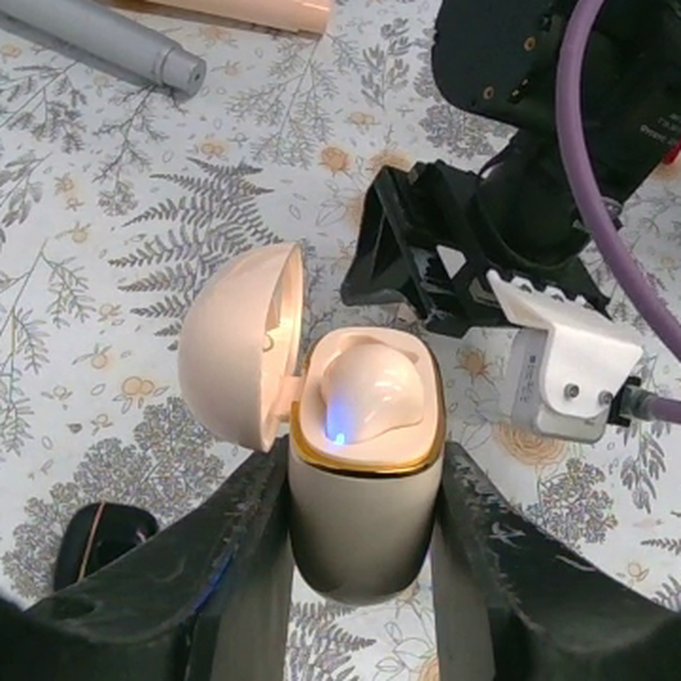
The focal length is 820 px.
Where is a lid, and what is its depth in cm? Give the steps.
Position in the image: (243, 318)
Edges: (181, 343), (300, 349)
Apparent span = √((300 - 181)² + (349 - 343)²) = 119 px
Real span ≈ 1.8 cm
Distance = focal length × real span / apparent span = 820 × 1.8 / 119 = 12.4 cm
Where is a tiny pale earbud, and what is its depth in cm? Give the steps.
Position in the image: (371, 386)
Edges: (326, 399), (419, 381)
Apparent span = √((419 - 326)² + (399 - 381)²) = 95 px
Real span ≈ 1.4 cm
Distance = focal length × real span / apparent span = 820 × 1.4 / 95 = 12.1 cm
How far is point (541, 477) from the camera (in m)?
0.450
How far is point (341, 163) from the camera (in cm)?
54.9
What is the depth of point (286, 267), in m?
0.124
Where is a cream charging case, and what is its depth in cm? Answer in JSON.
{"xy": [366, 481], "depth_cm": 10.9}
